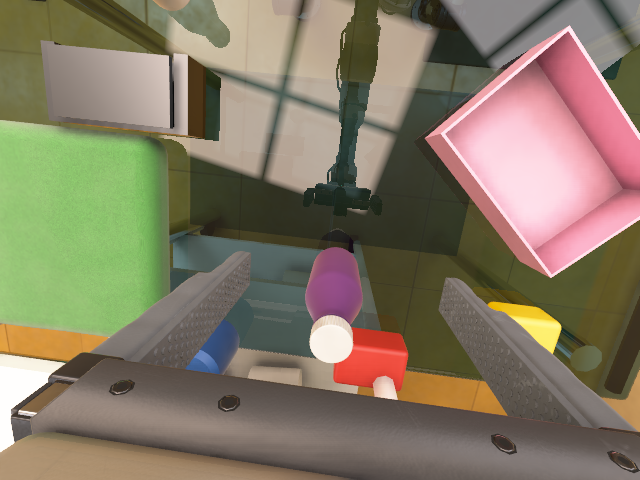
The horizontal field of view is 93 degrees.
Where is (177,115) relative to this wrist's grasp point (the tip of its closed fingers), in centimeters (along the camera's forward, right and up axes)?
(12.7, -17.2, 16.4)

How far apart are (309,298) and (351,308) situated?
0.044 metres

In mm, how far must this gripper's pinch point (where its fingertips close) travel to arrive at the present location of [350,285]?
95

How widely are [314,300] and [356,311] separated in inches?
1.65

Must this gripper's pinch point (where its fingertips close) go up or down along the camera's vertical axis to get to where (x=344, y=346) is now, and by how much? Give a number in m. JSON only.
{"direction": "down", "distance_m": 0.055}

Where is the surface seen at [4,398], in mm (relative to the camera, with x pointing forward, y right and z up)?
(352, -363, -183)

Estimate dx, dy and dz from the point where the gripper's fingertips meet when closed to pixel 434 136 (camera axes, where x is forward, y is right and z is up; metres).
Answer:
(0.122, 0.106, 0.139)

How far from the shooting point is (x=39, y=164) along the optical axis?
13.85 inches

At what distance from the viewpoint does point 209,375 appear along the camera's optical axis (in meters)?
0.074

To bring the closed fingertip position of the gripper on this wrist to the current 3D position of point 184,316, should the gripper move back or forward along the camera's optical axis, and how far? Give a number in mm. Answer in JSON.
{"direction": "back", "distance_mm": 87}

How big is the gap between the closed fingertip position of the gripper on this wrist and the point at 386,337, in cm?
23.9

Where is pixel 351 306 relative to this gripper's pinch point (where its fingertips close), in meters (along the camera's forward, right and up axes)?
(0.074, 0.012, -0.033)

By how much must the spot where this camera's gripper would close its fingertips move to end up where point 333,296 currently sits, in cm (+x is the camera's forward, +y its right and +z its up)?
(7.2, -0.4, -2.4)

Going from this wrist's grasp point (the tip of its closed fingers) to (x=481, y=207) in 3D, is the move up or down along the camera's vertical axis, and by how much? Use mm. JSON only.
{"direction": "up", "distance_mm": 67}

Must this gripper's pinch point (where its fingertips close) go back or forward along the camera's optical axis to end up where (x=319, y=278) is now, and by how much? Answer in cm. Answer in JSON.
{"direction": "forward", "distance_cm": 10.0}

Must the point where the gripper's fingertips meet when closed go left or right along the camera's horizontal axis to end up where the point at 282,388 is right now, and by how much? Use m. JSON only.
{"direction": "left", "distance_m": 0.026}

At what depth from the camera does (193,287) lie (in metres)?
0.143

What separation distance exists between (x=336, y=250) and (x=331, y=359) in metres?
0.166

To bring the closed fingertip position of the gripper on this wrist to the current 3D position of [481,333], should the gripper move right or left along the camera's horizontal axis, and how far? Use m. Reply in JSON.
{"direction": "right", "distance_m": 0.061}

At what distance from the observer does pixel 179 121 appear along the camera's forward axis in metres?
0.334
